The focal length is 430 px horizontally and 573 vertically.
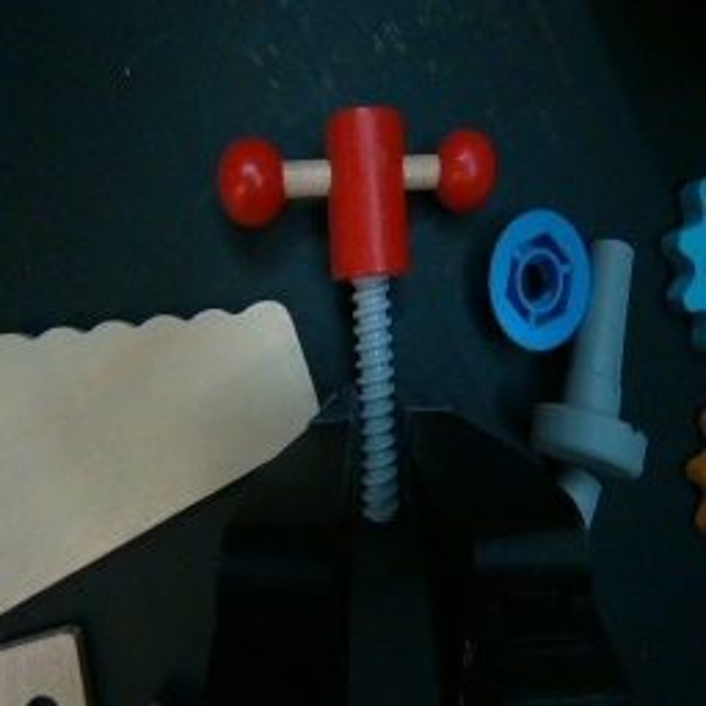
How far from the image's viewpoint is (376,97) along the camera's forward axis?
0.483ft

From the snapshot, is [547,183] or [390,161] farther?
[547,183]

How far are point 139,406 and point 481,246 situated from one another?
0.397 ft

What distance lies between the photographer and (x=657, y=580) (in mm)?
157

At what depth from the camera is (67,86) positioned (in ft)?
0.459

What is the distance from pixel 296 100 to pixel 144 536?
12.1cm

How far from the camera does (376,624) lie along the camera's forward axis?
5.87 inches

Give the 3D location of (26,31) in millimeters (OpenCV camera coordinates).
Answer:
(-105, -78, 139)

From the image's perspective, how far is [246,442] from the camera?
141 mm

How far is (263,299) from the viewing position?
145 mm

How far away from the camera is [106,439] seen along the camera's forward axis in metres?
0.138

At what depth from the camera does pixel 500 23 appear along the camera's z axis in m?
0.150

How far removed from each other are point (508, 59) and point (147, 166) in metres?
0.127

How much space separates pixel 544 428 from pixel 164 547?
0.127 meters

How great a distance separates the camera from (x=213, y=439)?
14.1cm

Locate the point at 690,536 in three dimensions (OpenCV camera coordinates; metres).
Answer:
(0.125, 0.050, 0.158)

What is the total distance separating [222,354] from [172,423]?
23 mm

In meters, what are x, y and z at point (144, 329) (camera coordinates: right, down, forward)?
(-0.066, -0.006, 0.138)

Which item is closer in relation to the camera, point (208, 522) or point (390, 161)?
point (390, 161)
